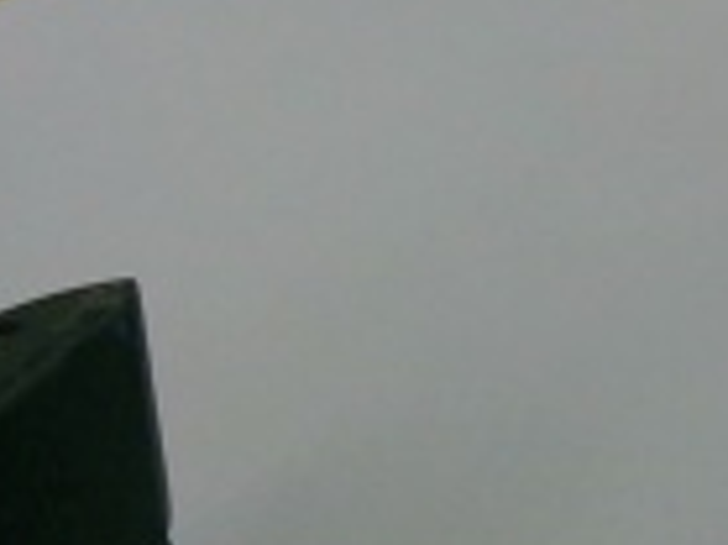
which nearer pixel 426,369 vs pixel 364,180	pixel 426,369
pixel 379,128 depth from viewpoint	0.33 m
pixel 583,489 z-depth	0.22 m
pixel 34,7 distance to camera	0.40 m
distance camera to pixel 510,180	0.30 m
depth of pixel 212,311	0.28 m
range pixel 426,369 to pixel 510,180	0.07 m
